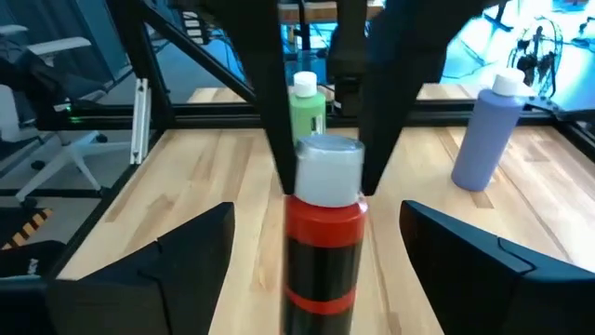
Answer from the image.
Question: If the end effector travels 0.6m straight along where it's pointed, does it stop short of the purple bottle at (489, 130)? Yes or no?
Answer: No

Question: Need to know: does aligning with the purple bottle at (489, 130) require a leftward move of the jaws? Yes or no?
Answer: No

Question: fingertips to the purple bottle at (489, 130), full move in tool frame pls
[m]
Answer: 0.227m right, then 0.035m down, then 0.266m forward

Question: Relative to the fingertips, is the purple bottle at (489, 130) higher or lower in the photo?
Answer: Higher

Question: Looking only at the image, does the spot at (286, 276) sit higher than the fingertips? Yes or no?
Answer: No

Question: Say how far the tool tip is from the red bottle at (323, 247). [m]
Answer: Approx. 0.011m

